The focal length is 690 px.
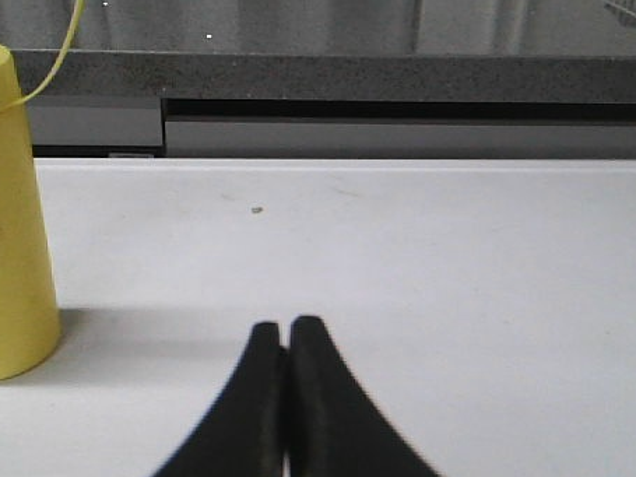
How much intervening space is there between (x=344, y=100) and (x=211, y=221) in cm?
15.8

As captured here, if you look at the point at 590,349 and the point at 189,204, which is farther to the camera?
the point at 189,204

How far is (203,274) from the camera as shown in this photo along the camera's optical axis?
1.473 ft

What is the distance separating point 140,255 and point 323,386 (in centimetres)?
39.3

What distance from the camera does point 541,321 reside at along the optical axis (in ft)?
1.383

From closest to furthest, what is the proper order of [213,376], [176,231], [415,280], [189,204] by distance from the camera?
[213,376], [415,280], [176,231], [189,204]

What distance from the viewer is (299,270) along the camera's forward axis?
456 millimetres

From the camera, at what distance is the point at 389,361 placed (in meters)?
0.387

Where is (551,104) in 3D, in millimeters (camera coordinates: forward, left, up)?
(614, -206, 119)

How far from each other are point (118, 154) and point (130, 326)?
9.68 inches

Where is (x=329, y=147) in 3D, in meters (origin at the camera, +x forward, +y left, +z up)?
(0.608, -0.010, 0.081)

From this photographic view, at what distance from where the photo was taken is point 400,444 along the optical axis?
0.080m

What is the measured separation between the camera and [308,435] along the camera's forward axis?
0.273ft

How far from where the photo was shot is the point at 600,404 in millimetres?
365

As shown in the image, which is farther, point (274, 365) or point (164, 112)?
point (164, 112)

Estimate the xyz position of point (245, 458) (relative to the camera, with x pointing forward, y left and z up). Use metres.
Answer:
(0.075, 0.008, -0.023)

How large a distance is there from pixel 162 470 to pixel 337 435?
0.020 meters

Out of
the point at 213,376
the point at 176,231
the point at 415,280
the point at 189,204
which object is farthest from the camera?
the point at 189,204

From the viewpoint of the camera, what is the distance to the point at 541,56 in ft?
1.849

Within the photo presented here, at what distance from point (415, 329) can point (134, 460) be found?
0.569ft

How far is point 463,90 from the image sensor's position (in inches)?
22.46

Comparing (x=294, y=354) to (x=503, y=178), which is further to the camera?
(x=503, y=178)

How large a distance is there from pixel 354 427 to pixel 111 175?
0.516 meters
